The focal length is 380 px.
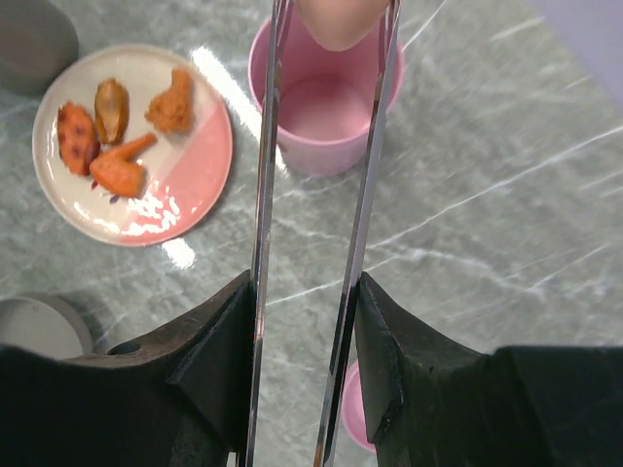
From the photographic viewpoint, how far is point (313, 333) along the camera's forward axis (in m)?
0.42

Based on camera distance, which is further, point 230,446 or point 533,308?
point 533,308

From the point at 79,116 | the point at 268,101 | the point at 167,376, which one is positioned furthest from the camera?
the point at 79,116

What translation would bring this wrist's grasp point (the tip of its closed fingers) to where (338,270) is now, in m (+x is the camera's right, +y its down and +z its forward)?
(0.026, 0.024, 0.266)

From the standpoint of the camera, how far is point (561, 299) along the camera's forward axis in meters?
0.42

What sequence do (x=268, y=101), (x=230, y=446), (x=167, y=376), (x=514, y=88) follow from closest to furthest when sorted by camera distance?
1. (x=167, y=376)
2. (x=230, y=446)
3. (x=268, y=101)
4. (x=514, y=88)

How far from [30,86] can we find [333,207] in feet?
1.10

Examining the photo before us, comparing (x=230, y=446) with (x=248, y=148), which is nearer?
(x=230, y=446)

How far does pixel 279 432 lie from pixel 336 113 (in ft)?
1.16

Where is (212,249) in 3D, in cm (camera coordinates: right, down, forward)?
(-11.5, 2.0, 41.4)

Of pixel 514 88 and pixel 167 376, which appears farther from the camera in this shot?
pixel 514 88

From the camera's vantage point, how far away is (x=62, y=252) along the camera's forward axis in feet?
1.35

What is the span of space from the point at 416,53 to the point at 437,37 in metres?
0.03

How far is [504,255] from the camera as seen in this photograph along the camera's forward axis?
417mm

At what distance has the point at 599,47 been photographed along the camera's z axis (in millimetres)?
390

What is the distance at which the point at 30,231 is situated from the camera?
412mm

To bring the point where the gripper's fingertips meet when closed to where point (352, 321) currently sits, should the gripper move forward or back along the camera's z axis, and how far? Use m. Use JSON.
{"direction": "back", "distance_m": 0.023}

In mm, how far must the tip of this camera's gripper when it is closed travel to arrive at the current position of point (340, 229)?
268

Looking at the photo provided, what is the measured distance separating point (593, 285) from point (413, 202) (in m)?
0.22

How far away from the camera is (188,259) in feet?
1.36

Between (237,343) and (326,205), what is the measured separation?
1.050ft

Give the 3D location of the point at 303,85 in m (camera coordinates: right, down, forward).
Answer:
(-0.017, -0.156, 0.408)

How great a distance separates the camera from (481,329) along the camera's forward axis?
418 millimetres

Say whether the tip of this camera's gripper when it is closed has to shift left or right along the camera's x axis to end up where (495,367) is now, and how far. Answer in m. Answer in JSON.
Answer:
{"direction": "right", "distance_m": 0.021}

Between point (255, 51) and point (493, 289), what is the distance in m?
0.34

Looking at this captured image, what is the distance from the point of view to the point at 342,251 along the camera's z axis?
0.42m

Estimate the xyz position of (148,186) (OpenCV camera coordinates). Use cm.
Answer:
(-18.1, -4.8, 40.4)
